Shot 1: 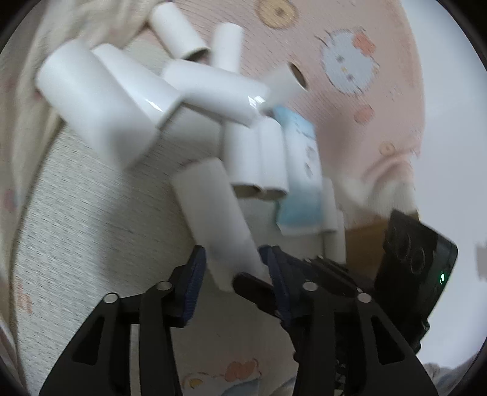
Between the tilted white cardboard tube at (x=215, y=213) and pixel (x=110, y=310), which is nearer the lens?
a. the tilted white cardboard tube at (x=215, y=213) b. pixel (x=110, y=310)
b

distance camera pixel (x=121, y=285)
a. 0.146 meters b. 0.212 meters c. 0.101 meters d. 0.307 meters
c

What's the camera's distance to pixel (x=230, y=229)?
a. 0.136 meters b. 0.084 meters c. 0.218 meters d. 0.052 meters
a

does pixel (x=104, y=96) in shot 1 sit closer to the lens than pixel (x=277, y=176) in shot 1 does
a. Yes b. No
a

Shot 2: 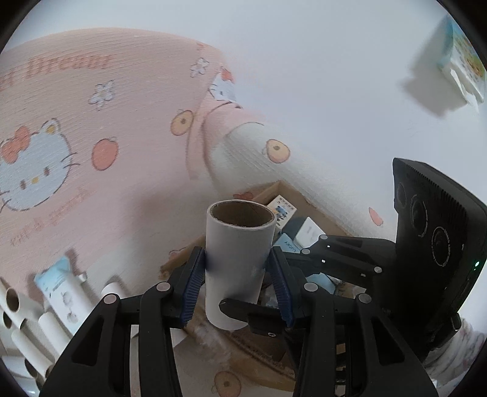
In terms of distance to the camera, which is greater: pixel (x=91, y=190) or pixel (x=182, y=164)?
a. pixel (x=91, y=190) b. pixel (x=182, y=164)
b

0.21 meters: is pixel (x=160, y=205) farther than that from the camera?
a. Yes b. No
a

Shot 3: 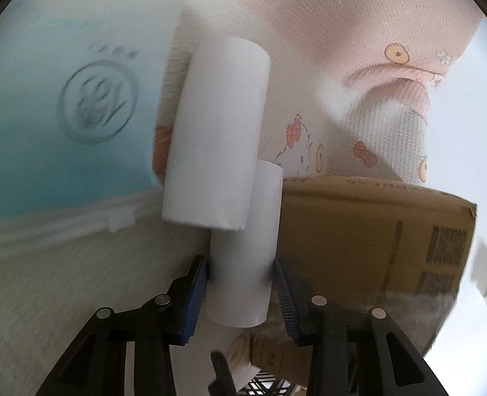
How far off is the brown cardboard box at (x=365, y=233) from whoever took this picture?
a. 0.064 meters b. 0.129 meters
b

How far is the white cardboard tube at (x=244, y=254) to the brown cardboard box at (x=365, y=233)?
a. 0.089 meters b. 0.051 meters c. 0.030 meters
a

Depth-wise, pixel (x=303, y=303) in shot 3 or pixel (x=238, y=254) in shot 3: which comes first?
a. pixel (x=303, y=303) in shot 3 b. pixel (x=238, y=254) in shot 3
a

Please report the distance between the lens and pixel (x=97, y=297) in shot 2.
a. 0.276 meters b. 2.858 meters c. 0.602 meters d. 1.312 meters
a

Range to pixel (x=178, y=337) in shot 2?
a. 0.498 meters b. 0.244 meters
b

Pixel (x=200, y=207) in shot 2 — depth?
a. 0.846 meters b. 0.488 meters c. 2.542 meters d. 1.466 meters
b

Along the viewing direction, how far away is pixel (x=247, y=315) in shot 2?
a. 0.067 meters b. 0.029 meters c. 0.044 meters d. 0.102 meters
d

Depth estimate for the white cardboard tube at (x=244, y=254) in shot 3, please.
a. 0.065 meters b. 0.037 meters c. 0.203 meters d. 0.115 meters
d

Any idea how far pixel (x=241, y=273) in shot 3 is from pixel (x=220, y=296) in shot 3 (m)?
0.019 meters

